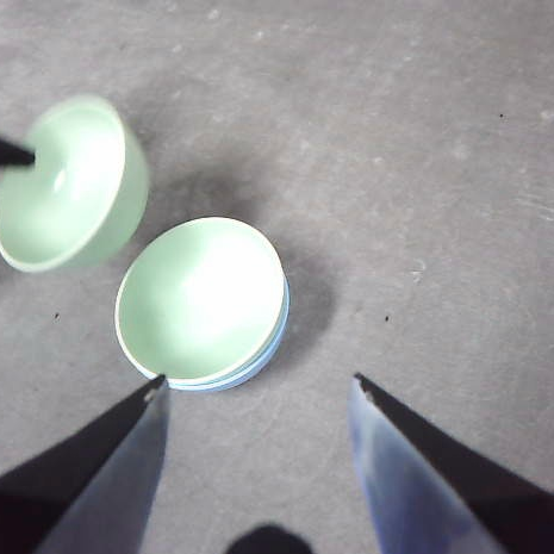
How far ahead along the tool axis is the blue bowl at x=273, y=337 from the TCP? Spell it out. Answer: twenty-four centimetres
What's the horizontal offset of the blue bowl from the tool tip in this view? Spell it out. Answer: right one centimetre
